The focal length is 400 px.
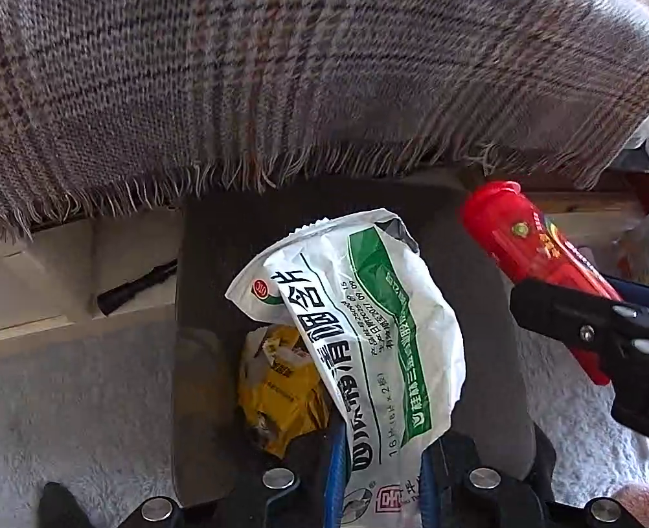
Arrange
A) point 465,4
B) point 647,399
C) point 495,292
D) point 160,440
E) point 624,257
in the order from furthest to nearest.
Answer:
1. point 624,257
2. point 160,440
3. point 495,292
4. point 465,4
5. point 647,399

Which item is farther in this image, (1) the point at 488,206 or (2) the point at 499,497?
(1) the point at 488,206

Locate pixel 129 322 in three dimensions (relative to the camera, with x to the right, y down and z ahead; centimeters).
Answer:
(-20.8, 5.6, 38.5)

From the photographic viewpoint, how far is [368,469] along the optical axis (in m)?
0.101

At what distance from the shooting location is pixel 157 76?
0.138 metres

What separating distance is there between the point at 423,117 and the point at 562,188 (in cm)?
40.6

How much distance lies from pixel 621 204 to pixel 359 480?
0.657m

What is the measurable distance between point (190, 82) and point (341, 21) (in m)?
0.064

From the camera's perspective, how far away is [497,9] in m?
0.135

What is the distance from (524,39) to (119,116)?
0.186 m

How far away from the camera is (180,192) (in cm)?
21.1

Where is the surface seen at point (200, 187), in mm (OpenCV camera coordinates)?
(-70, -43, 213)

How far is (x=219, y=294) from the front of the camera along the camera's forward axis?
0.201 metres

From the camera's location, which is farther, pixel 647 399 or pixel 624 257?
pixel 624 257

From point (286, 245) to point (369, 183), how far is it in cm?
12.3

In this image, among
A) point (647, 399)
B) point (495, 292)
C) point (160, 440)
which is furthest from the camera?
point (160, 440)

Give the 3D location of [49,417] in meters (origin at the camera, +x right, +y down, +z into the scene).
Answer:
(-0.312, 0.154, 0.340)

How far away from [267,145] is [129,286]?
255 millimetres

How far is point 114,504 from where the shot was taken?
0.318 meters

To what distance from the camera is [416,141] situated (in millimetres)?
220

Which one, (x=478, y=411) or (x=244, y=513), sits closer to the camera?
(x=244, y=513)

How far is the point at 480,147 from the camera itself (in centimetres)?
23.5

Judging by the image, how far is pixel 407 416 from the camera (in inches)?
3.98
